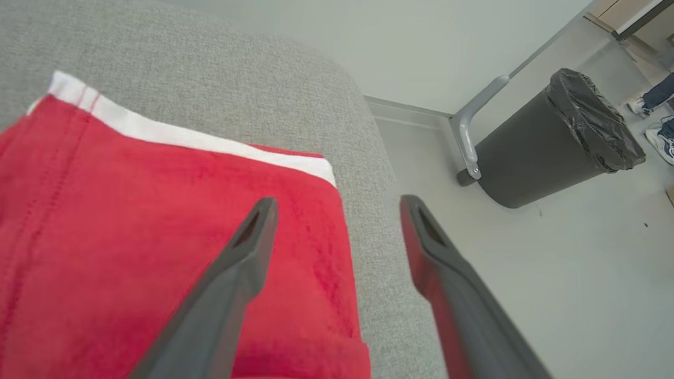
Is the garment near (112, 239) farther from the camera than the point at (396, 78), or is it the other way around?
The point at (396, 78)

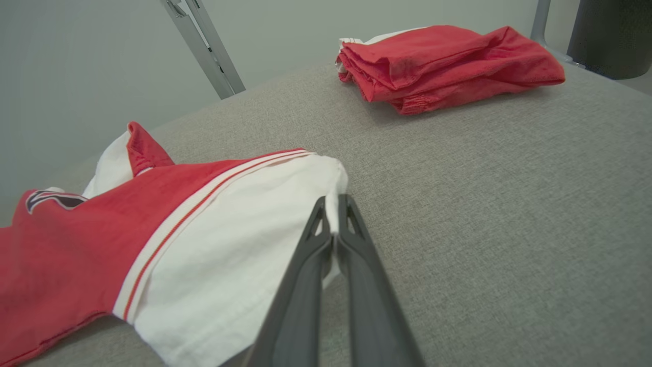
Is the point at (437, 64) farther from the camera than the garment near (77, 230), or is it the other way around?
The point at (437, 64)

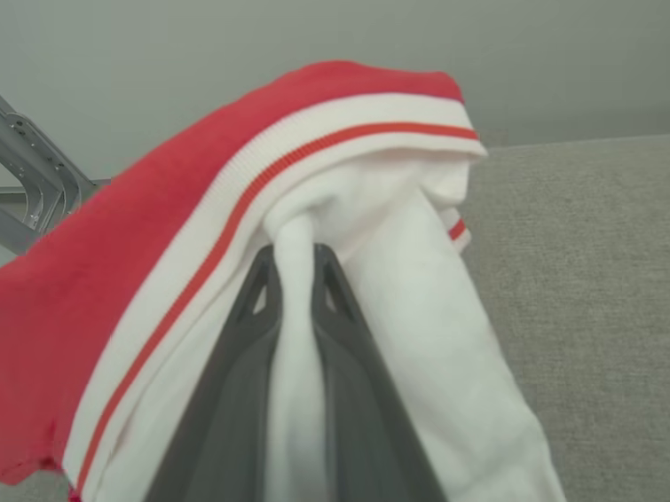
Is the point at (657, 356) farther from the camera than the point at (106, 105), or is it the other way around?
The point at (106, 105)

